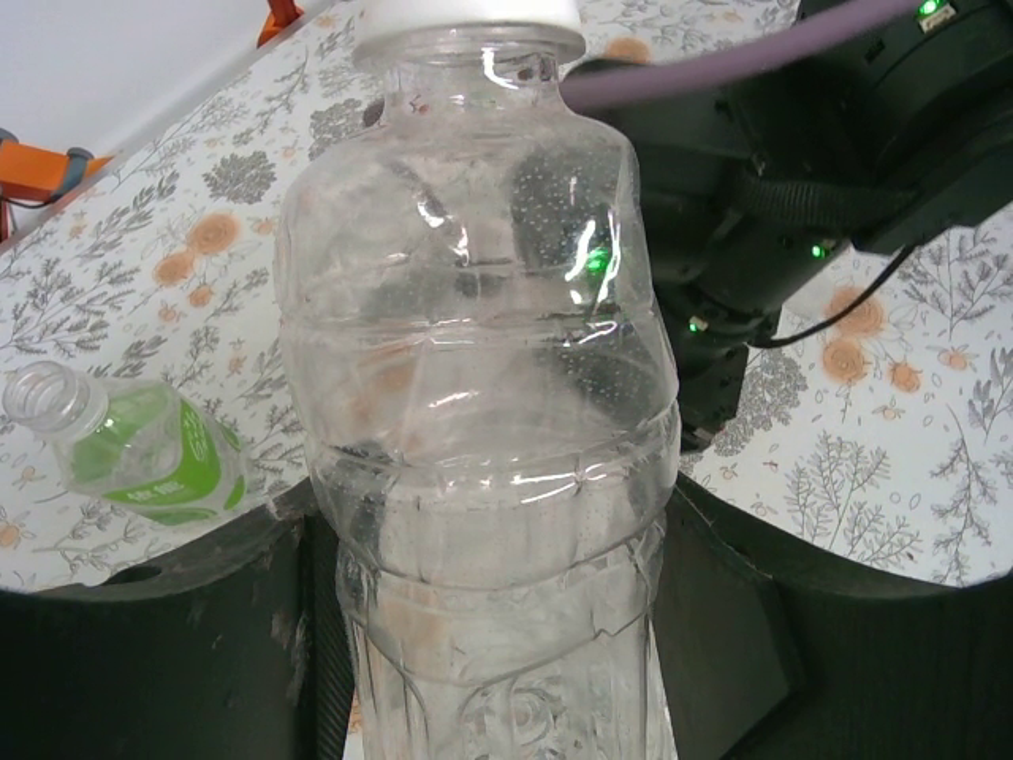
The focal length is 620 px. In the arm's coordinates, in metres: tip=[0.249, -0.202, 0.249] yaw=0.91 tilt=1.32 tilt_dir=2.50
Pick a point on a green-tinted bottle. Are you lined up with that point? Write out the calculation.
Green-tinted bottle: at (135, 452)
Where the gripper would land if lowered straight down: (505, 459)
Error right in the picture: about -0.191 m
Error up in the picture: about 0.049 m
Picture right, in the arm's axes = (cos(yaw), sin(yaw)) = (cos(0.91), sin(0.91)) = (0.614, 0.790)
Picture up, in the arm's axes = (-sin(yaw), cos(yaw)) = (-0.790, 0.614)
Move = error right * picture right + error up * picture up = -0.191 * (0.614, 0.790) + 0.049 * (-0.790, 0.614) = (-0.156, -0.121) m
Goal = tip + move = (0.249, -0.202) + (-0.156, -0.121) = (0.093, -0.323) m
Distance to move = sqrt((-0.156)^2 + (-0.121)^2) = 0.197 m
Lined up (within 0.02 m)? 0.197 >= 0.02, so no
